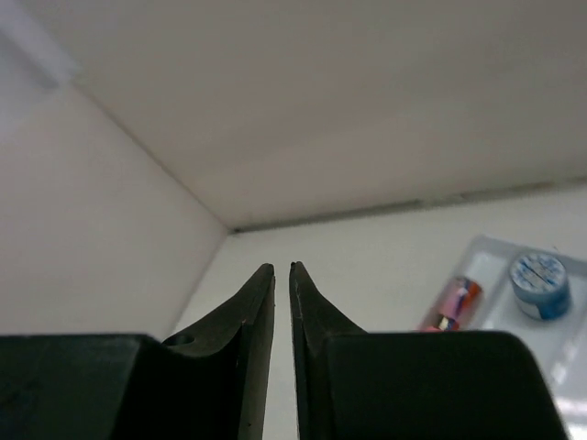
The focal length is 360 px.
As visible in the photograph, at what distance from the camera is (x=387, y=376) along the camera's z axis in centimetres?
3.1

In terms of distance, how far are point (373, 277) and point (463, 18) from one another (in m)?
0.439

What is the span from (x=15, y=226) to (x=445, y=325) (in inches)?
31.72

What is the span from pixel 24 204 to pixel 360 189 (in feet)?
2.290

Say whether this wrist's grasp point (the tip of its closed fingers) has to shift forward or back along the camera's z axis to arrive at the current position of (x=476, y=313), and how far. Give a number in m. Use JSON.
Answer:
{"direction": "forward", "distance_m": 0.367}

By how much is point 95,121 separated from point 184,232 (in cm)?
35.2

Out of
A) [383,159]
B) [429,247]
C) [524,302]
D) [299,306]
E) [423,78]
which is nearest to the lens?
[299,306]

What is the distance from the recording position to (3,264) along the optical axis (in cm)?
69.0

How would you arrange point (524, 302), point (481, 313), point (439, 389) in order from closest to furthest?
point (439, 389)
point (524, 302)
point (481, 313)

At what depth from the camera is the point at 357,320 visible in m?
0.647

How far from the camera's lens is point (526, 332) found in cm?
48.2

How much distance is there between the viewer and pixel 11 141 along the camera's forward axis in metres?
0.722

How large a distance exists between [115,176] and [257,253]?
1.302 ft

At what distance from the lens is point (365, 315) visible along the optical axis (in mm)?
644

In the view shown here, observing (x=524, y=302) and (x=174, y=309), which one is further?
(x=174, y=309)

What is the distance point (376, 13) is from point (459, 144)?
0.265 meters

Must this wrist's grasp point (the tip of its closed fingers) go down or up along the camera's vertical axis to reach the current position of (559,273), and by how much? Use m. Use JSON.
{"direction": "down", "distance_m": 0.043}

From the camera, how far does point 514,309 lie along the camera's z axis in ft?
1.670

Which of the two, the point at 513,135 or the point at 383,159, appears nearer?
the point at 513,135

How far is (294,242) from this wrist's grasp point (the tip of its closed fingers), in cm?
74.7

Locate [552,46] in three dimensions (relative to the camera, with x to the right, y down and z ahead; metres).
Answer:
(0.341, -0.234, 0.476)

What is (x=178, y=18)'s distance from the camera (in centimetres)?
61.4

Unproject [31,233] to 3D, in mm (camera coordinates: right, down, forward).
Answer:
(-537, 22, 730)

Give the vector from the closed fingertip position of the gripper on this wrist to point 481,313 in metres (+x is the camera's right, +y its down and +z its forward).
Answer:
(0.274, 0.111, 0.369)

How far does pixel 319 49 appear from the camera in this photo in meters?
0.581

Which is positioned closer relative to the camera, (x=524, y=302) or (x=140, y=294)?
(x=524, y=302)

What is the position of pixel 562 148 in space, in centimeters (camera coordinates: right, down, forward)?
(43.1, -12.0, 57.7)
